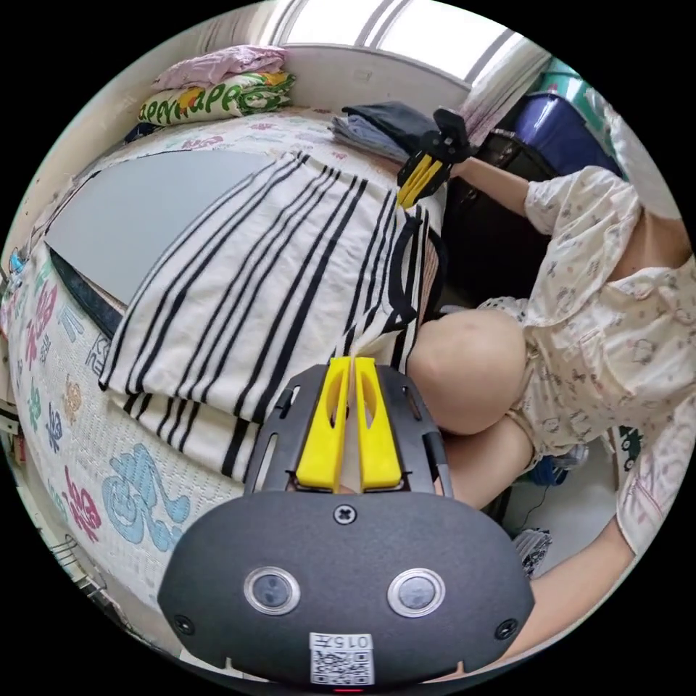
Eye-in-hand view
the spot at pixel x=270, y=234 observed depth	33.5 cm
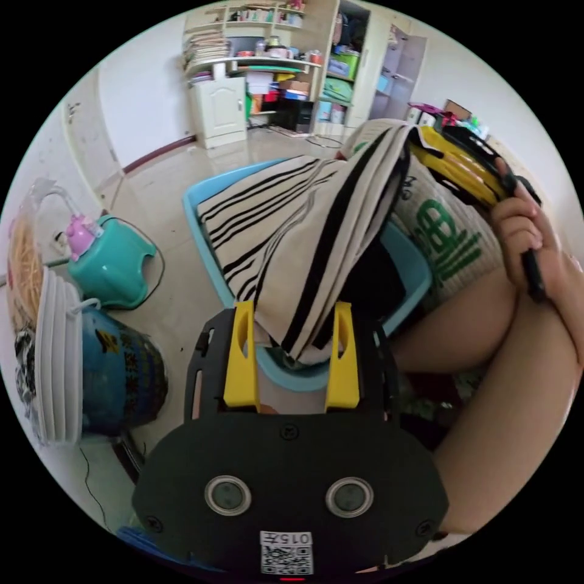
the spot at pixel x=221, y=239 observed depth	33.2 cm
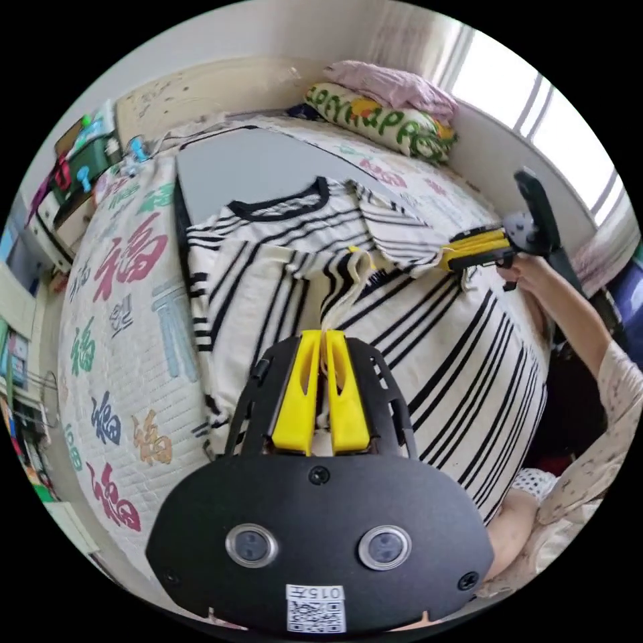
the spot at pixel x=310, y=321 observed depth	27.2 cm
